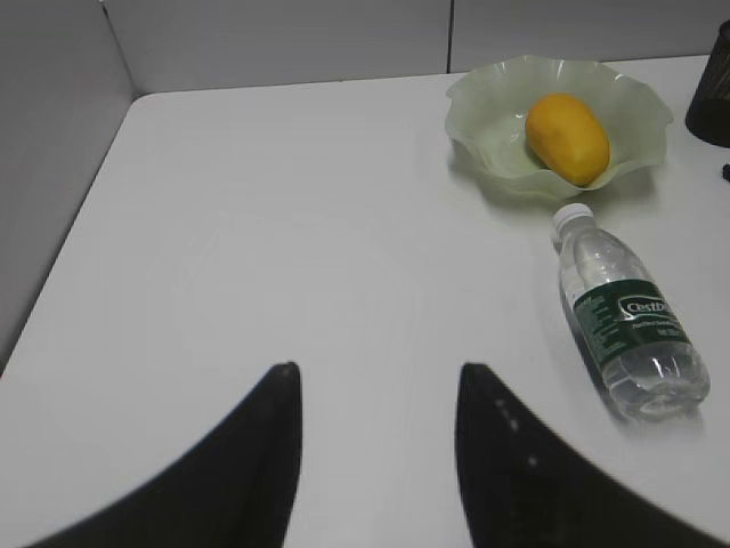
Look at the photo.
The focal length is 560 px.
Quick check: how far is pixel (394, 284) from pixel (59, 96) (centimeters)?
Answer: 36.4 cm
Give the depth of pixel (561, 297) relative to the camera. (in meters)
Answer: 0.448 m
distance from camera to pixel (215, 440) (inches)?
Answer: 3.4 in
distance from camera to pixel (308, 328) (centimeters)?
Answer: 43.9 cm
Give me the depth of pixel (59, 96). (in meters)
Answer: 0.534 m
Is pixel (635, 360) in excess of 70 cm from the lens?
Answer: No
